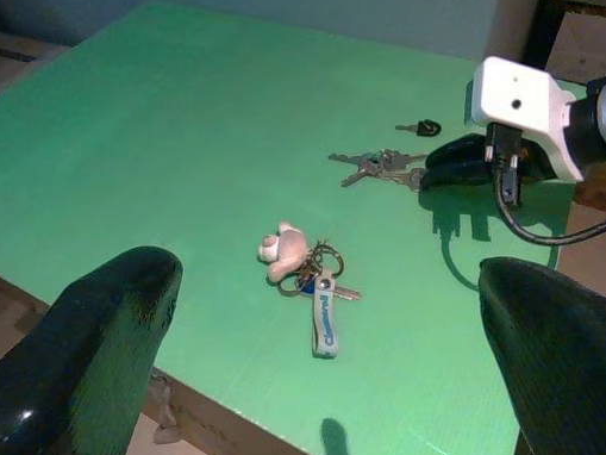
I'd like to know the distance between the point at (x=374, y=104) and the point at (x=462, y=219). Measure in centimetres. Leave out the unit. 17.3
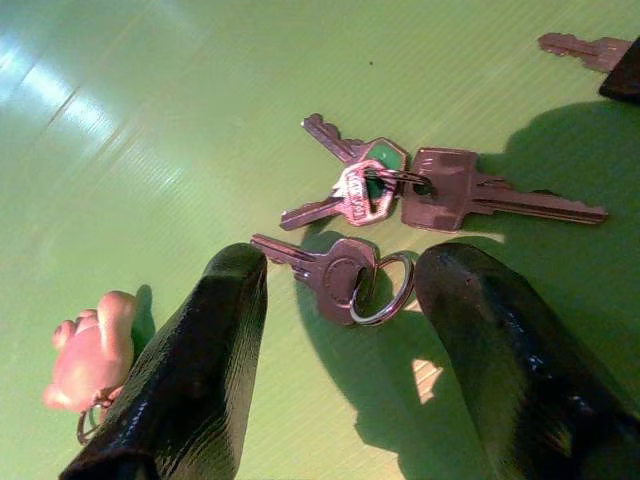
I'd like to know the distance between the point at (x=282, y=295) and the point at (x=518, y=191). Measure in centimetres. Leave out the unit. 7.8
